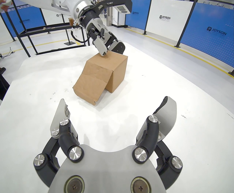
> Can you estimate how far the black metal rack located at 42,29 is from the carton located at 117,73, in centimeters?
129.1 centimetres.
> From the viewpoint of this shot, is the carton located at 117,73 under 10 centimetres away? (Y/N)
N.
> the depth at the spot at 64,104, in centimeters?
10.5 centimetres.
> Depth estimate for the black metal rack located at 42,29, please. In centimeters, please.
95.5 centimetres.
